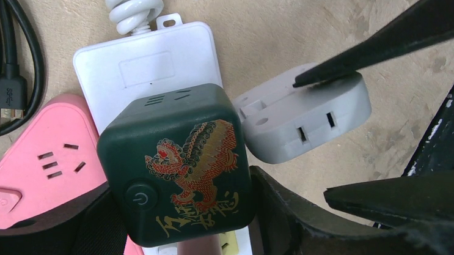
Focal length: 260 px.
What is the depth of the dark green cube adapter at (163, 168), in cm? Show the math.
True span ≈ 5.4 cm
Opposite edges: (109, 181), (245, 151)
Span in pixels = √((245 - 109)² + (181 - 151)²) = 139 px
Distance from the camera = focal length · true span / span in pixels = 260 · 5.4 / 139 = 10.1 cm
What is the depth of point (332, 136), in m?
0.106
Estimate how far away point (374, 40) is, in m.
0.083
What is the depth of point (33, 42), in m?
0.156
